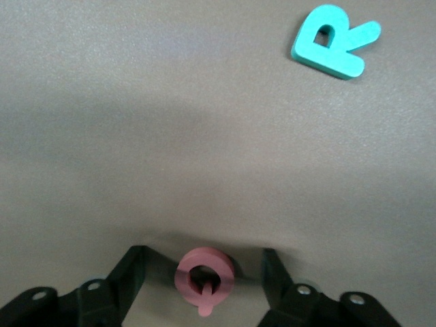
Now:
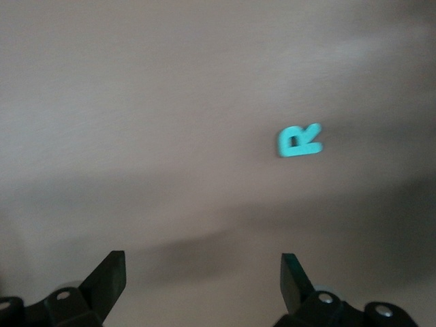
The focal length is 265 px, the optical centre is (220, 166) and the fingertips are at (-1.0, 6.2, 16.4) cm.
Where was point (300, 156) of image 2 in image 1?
[321, 68]
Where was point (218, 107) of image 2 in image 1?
out of view
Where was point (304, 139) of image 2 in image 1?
[344, 43]
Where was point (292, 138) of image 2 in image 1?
[326, 31]
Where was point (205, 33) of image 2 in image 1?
out of view
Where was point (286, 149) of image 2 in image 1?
[306, 44]
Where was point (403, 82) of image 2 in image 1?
out of view
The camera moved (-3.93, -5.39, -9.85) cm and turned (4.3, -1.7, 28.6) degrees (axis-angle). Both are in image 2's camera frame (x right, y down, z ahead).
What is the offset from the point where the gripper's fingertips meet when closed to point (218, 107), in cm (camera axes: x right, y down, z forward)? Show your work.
Same point in image 1: out of view, so can't triangulate
Depth: about 22.6 cm
Right of the camera = (x - centre x) * depth / focal length = (218 - 220) * 22.6 / 265 = -0.2 cm
Down from the camera = (y - centre y) * depth / focal length = (107 - 166) * 22.6 / 265 = -5.0 cm
Offset = (right, down, depth) - fingertips = (-0.2, -5.0, 22.6) - (-1.0, 6.2, 16.4) = (0.8, -11.2, 6.2) cm
Between the fingers? no
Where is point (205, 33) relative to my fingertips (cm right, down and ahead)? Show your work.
Same point in image 1: out of view, so can't triangulate
Depth: about 21.8 cm
Right of the camera: about -1.2 cm
Down from the camera: about -11.1 cm
Offset = (right, down, depth) - fingertips = (-1.2, -11.1, 21.8) - (-1.0, 6.2, 16.4) = (-0.2, -17.3, 5.4) cm
Between the fingers? no
